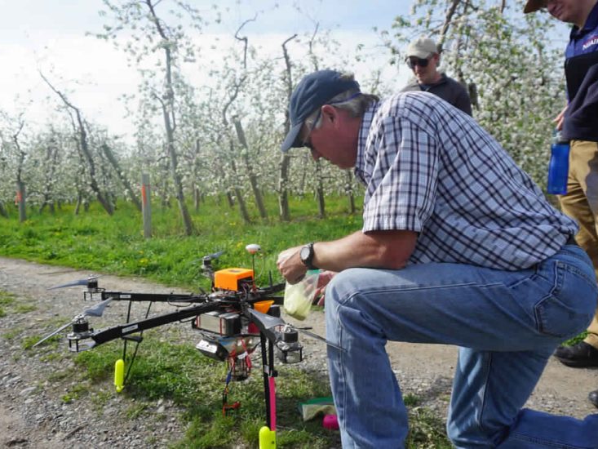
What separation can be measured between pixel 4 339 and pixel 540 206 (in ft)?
14.4

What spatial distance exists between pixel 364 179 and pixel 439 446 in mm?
1406

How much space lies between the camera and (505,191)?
173 cm

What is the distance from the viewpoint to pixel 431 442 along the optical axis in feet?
8.07

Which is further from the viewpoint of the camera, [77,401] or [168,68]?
[168,68]

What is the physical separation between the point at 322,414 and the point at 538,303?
1488 millimetres

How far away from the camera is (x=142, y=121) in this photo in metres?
13.6

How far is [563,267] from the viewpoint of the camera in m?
1.69

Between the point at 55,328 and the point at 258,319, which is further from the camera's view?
the point at 55,328

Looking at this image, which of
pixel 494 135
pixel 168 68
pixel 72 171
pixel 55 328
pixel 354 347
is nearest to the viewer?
pixel 354 347

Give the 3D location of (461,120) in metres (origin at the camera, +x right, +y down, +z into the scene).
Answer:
(0.59, -0.38, 1.81)

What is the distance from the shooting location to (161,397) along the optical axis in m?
3.04

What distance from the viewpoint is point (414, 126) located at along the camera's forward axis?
168 cm

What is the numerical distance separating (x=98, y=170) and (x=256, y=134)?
13.7 meters

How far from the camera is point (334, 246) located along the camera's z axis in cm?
187

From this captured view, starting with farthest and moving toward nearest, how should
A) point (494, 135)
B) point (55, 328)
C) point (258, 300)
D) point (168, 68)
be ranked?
point (168, 68) → point (494, 135) → point (55, 328) → point (258, 300)

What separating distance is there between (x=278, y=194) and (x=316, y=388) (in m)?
11.2

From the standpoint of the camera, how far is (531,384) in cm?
210

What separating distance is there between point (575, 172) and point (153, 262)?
18.5 feet

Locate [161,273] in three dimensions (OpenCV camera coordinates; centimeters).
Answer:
(-191, 67, 684)

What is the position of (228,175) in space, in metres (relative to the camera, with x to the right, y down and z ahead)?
(-1.92, -1.33, 13.36)

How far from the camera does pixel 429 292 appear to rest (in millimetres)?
1667
